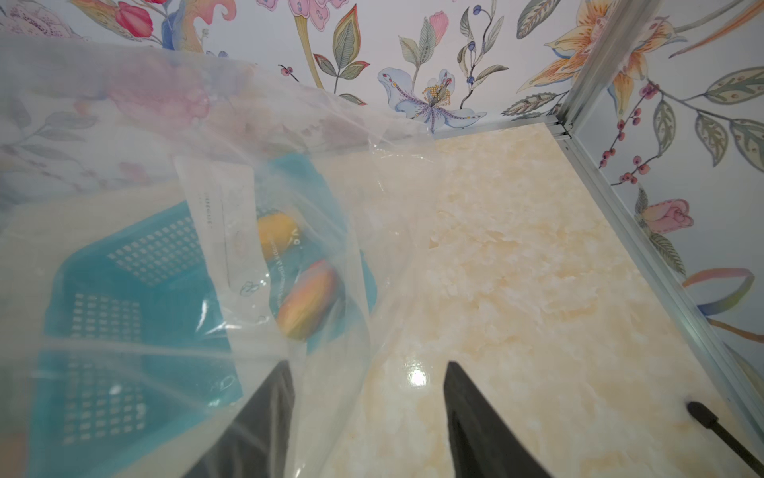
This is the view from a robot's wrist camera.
What's the remaining forward stroke to the yellow fruit at (306, 304)? Answer: 20.7 cm.
How far is the yellow fruit at (306, 304) laterally from where the fingertips are? Answer: Left by 8.9 cm.
